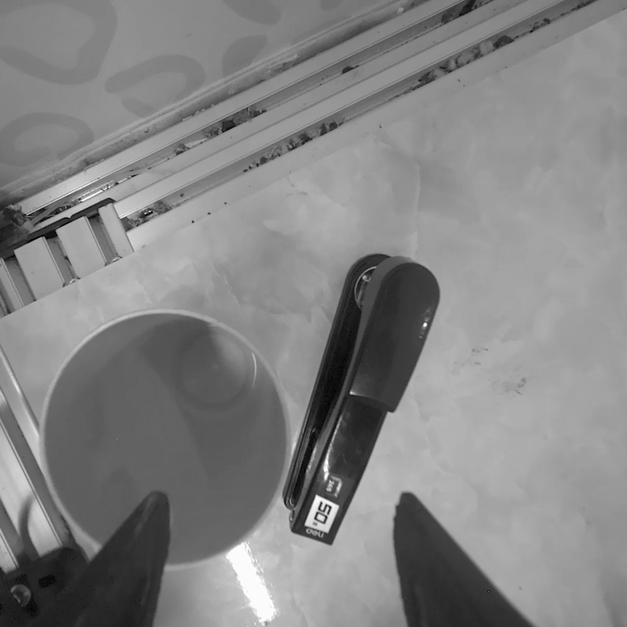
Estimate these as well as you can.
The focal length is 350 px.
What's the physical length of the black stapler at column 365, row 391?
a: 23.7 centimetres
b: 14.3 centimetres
b
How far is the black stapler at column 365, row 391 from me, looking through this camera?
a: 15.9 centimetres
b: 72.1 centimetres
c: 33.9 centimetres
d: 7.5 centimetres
a
